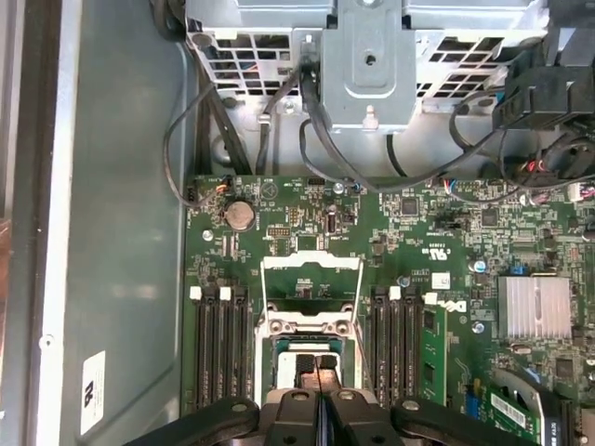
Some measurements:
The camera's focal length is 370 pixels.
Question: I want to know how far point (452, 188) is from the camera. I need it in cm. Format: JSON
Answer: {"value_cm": 25}

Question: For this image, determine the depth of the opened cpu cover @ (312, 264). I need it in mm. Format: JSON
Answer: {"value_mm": 266}

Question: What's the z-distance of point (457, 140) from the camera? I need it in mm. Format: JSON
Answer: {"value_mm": 257}

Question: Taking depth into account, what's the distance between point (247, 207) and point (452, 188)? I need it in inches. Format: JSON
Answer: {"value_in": 6}

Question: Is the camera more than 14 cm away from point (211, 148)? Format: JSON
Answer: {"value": true}

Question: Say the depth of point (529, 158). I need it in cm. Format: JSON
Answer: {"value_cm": 26}

